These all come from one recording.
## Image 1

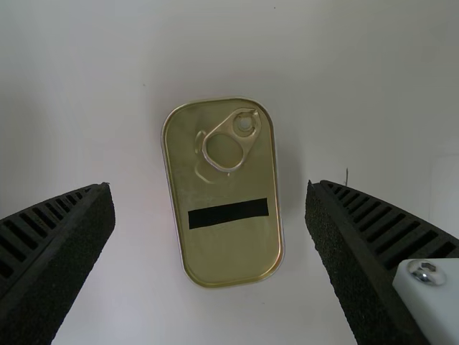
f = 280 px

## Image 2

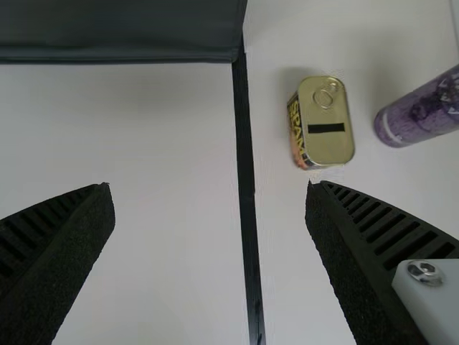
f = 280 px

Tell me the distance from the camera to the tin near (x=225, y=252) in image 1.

6.1 in

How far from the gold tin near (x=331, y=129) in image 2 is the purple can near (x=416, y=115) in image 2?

3.4 in

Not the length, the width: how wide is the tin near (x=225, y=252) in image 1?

2.2 in

